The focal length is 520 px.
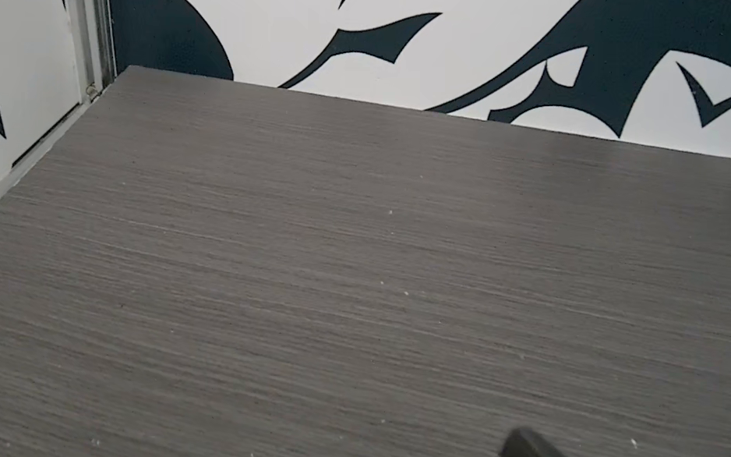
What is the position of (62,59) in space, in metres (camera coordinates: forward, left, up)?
(0.476, 0.315, 0.164)

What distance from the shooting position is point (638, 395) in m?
0.320

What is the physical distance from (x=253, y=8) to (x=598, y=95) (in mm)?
338

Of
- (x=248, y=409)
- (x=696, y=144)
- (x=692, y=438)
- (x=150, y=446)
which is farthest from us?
(x=696, y=144)

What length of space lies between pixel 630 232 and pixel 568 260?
0.067 meters

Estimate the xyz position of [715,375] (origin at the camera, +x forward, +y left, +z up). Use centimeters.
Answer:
(34.3, -17.7, -7.0)

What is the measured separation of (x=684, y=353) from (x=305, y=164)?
257 millimetres

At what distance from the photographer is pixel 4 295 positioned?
0.894ft

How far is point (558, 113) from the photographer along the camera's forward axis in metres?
0.561

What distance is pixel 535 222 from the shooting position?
0.420 metres

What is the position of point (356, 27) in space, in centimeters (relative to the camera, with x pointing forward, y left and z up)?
(51.2, 1.2, 18.6)

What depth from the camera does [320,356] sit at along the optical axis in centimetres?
29.2

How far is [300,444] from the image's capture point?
10.02 inches

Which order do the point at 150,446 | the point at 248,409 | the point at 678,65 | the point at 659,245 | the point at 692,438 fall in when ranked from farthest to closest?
the point at 678,65 → the point at 659,245 → the point at 692,438 → the point at 248,409 → the point at 150,446

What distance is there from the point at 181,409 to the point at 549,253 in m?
0.261

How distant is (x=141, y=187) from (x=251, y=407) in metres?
0.187

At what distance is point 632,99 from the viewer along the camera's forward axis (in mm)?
552

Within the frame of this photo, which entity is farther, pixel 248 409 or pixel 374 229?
pixel 374 229

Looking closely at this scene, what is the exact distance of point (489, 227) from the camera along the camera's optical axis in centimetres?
40.6

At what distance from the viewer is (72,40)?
1.591ft

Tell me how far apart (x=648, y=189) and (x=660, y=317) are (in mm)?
145

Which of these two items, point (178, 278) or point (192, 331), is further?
point (178, 278)

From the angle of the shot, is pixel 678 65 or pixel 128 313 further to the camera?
pixel 678 65
